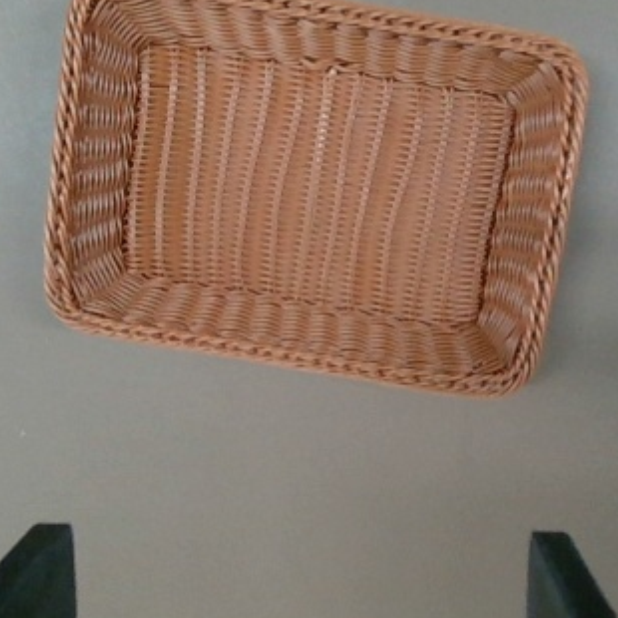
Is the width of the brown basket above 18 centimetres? yes
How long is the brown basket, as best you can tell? 34.6 centimetres
